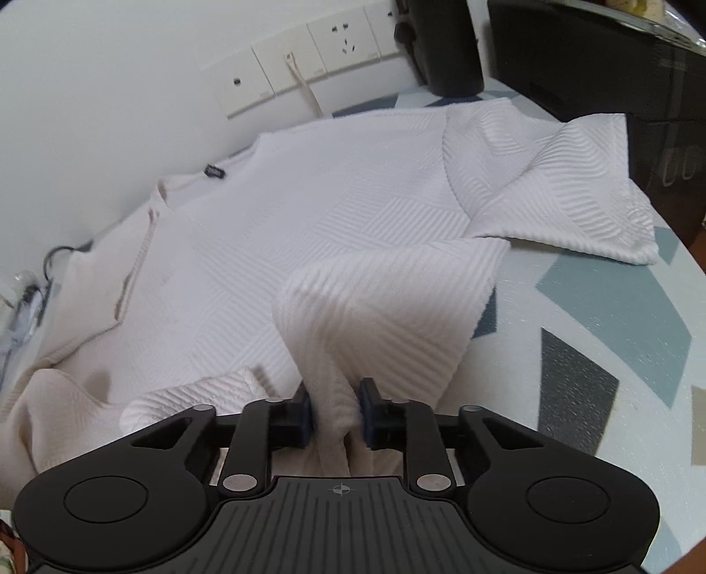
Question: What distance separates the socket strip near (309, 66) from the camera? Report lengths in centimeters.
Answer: Maybe 39.8 centimeters.

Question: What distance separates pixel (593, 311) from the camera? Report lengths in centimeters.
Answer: Maybe 16.1 centimeters.

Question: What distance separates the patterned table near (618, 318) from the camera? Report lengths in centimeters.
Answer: Maybe 15.2 centimeters.

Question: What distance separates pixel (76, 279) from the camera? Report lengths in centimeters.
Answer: Maybe 38.9 centimeters.

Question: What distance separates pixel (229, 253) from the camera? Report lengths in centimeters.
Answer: Maybe 28.5 centimeters.

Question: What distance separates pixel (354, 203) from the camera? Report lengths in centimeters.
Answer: Maybe 27.6 centimeters.

